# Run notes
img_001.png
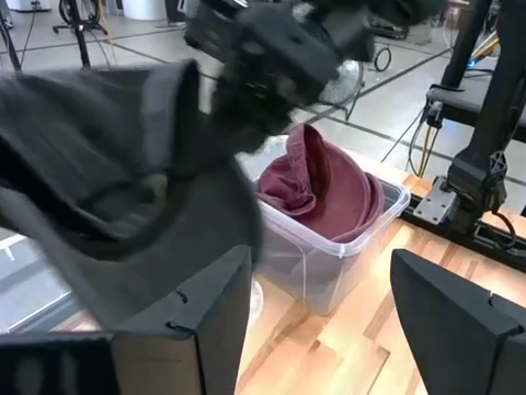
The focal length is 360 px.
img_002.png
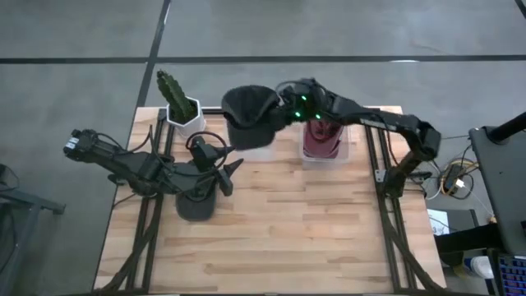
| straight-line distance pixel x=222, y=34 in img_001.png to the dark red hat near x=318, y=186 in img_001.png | 0.303 m |
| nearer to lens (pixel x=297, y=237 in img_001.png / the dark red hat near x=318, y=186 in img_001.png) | Pixel x=297, y=237 in img_001.png |
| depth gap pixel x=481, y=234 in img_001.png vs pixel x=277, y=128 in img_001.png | 0.368 m |
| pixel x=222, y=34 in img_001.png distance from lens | 0.256 m |
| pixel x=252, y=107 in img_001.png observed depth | 0.239 m |
